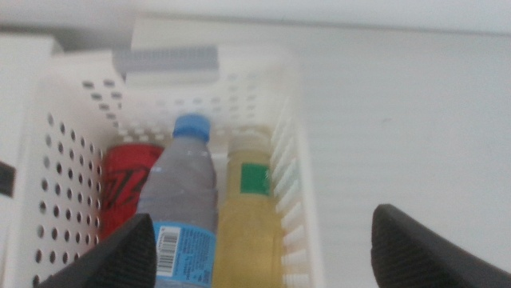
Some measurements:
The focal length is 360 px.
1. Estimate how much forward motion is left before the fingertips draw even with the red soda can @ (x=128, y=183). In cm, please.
It's 19 cm.
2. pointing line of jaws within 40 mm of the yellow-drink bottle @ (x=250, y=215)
no
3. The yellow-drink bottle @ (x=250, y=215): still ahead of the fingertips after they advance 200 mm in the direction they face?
no
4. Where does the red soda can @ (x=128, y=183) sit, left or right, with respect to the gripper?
Left for the red soda can @ (x=128, y=183).
